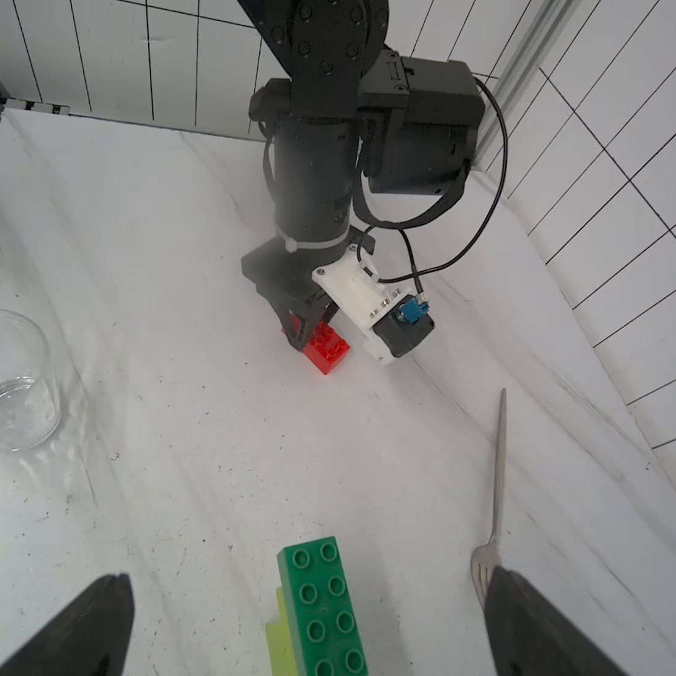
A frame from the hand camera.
(1) how far from the green block at pixel (323, 621) are the gripper tips right now
Roughly is fine. Reply in plain English.
Solution: About 6 inches.
(2) What lateral offset do the fingertips have to make up to be aligned with the fork at pixel (499, 466)? Roughly is fine. Reply in plain English.
Solution: Should be 7 inches to the right.
(3) Please estimate how far the fork at pixel (499, 466) lies ahead of the gripper tips along its pointing axis. Roughly is fine. Reply in plain English.
Solution: Roughly 10 inches.
